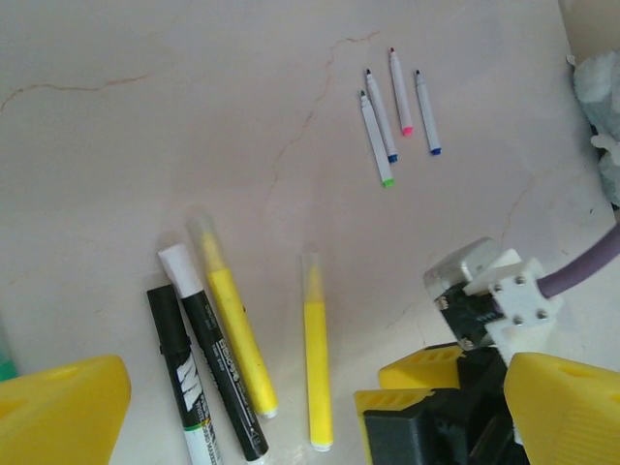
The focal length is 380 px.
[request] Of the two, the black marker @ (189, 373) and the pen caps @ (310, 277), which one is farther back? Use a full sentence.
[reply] Of the pair the black marker @ (189, 373) and the pen caps @ (310, 277), the one farther out is the pen caps.
